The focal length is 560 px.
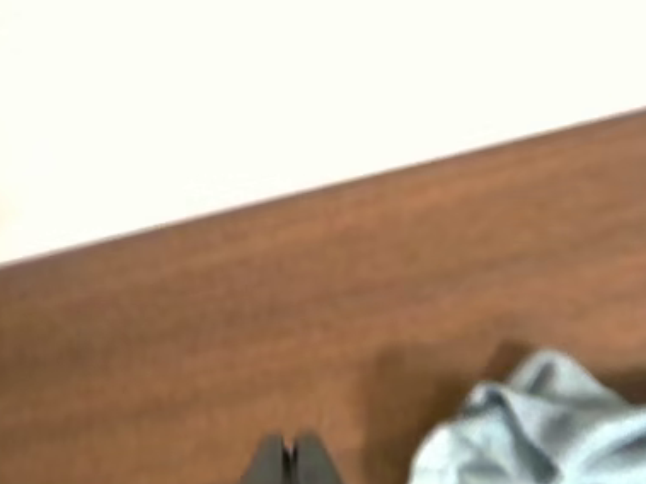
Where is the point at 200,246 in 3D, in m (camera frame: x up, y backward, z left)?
(-0.003, -0.323, 0.073)

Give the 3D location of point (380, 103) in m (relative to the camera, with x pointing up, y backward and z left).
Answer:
(0.068, -0.278, -0.028)

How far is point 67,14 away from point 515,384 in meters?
0.259

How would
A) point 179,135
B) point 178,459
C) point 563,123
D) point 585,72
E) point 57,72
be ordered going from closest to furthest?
1. point 57,72
2. point 179,135
3. point 178,459
4. point 585,72
5. point 563,123

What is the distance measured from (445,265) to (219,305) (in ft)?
0.430

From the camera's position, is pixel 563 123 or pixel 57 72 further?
pixel 563 123

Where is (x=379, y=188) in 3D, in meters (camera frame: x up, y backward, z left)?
(0.032, -0.338, -0.033)

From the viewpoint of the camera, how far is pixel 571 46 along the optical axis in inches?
11.00

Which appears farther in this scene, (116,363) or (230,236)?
(230,236)

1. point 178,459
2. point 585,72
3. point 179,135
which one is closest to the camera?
point 179,135

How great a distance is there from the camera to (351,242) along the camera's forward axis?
1.066 ft

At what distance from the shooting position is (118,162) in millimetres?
262

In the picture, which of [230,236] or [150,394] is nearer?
[150,394]

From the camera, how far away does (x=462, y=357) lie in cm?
30.1

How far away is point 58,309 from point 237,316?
10.4 centimetres

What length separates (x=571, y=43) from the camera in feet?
0.912

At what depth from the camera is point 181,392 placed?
292 mm

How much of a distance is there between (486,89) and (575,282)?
0.119 m

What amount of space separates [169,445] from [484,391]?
0.531ft

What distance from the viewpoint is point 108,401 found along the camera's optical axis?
29.0 centimetres

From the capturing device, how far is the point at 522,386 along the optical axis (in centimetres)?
28.4

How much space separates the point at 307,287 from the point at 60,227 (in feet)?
0.464

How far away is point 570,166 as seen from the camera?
34.4 centimetres
